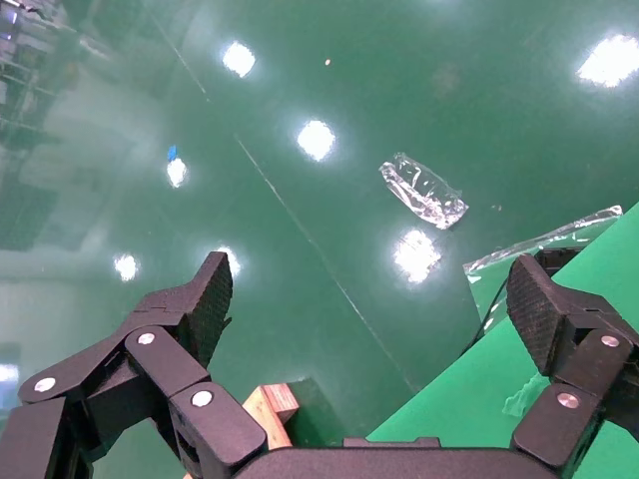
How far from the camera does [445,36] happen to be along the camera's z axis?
0.389m

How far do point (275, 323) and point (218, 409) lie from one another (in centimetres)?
40.1

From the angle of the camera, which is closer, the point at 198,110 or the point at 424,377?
the point at 424,377

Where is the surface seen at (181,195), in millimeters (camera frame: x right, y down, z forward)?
(-212, -68, 681)

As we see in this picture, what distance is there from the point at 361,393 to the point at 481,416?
0.113 meters

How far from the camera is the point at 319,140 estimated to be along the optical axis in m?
0.485

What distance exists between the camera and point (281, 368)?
1.511 ft

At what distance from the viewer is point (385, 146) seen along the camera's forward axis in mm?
415

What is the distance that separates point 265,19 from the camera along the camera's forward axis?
1.988ft

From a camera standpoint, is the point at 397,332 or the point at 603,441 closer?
the point at 603,441

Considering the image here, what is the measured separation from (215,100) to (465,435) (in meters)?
0.564

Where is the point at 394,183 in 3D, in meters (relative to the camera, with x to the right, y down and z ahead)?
(0.070, -0.052, 0.400)

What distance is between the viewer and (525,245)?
1.000ft

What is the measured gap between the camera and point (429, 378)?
340 mm

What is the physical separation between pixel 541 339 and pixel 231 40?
0.661m

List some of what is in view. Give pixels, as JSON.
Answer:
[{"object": "clear plastic bag", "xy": [423, 192]}]

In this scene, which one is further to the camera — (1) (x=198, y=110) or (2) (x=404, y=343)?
(1) (x=198, y=110)

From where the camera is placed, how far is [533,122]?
317mm
